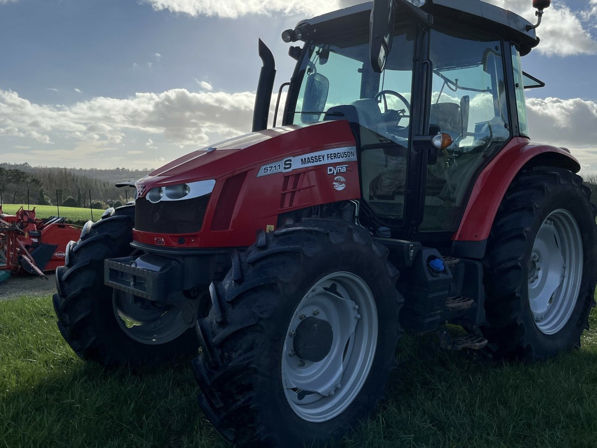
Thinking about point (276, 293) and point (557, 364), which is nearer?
point (276, 293)

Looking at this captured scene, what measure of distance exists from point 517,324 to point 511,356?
0.30m

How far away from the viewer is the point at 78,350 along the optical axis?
10.9 ft

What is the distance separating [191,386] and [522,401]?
6.23 ft

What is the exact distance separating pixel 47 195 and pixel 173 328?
4290 cm

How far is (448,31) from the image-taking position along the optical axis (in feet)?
11.3

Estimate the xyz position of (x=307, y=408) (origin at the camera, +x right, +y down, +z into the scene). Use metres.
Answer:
(0.05, 0.93, 2.67)

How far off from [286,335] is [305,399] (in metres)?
0.50

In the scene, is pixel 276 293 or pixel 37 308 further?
pixel 37 308

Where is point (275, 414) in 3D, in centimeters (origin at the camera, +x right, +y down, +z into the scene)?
(-10, 82, 230)

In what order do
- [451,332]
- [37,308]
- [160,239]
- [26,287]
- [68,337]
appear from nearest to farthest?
[160,239] < [68,337] < [451,332] < [37,308] < [26,287]

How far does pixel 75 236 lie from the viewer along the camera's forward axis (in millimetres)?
14190

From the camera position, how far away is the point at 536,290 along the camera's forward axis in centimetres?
399

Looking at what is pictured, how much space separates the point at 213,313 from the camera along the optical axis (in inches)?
91.1

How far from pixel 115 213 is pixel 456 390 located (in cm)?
240

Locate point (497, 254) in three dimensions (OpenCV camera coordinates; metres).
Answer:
(1.29, 0.20, 3.39)

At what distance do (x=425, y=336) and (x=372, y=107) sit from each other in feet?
6.29

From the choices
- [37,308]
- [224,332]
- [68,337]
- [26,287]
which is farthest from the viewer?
[26,287]

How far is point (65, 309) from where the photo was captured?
10.5 ft

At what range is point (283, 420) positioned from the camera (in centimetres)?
234

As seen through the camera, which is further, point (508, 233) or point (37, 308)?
point (37, 308)

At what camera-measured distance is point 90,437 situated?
2592 mm

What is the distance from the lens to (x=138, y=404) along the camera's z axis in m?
2.90
